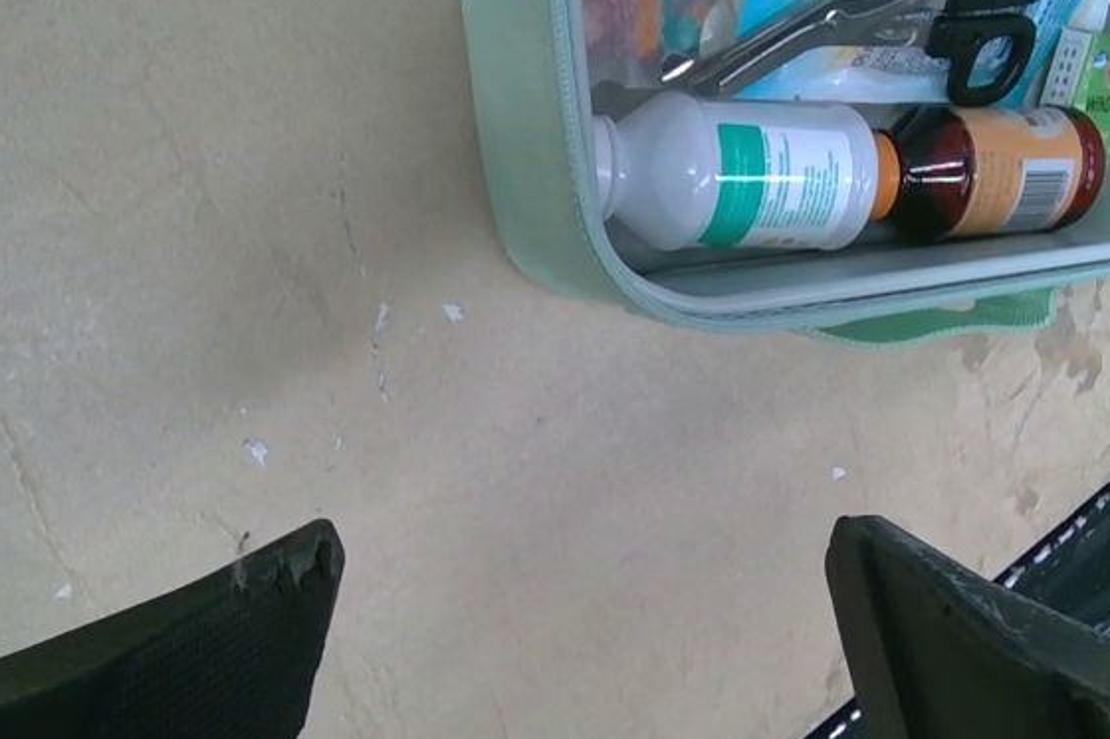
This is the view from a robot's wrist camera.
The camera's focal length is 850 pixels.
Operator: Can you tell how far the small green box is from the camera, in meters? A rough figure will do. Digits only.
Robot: 0.30
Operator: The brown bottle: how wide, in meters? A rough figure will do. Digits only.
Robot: 0.04
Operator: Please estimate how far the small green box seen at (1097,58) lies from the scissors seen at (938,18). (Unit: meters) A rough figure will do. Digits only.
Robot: 0.07
